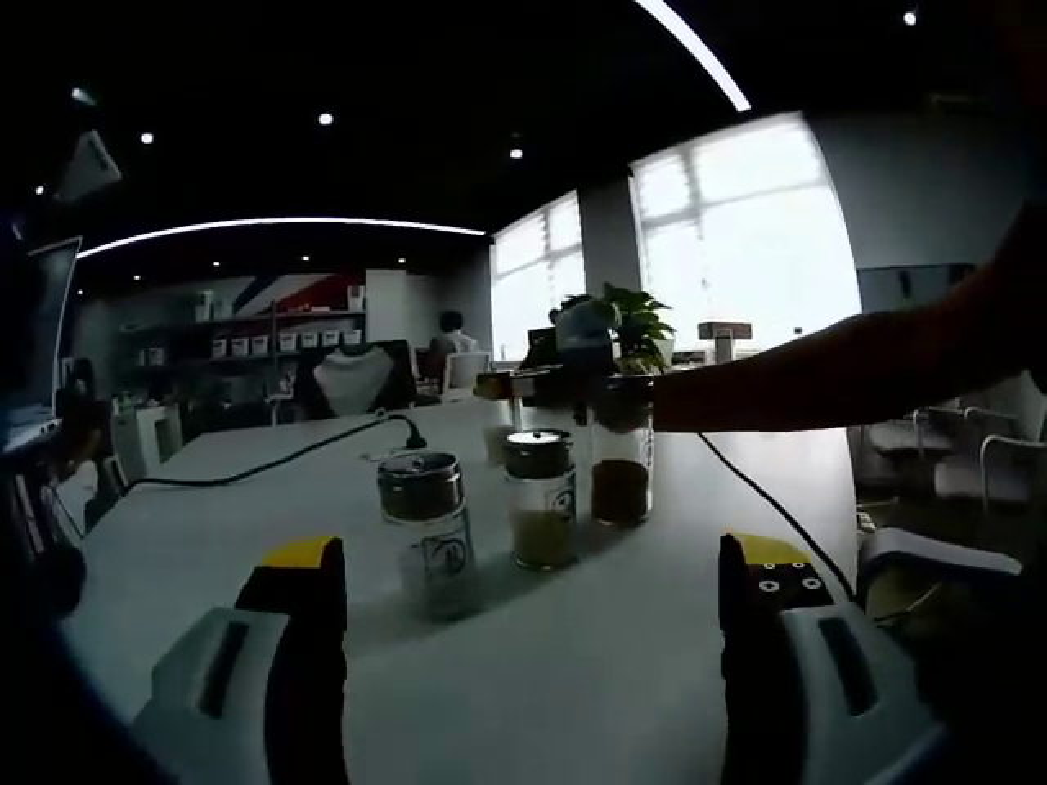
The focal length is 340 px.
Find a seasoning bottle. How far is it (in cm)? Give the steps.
Location: (540, 466)
Edges: (510, 501), (575, 499)
Span in the image = sqrt((575 - 510)^2 + (501 - 499)^2) = 65 px
True span ≈ 4.1 cm
Distance from the camera = focal length * true span / span in the image = 340 * 4.1 / 65 = 21.4 cm
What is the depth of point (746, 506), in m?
0.255
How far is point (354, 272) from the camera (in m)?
4.535
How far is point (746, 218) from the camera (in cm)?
189.5
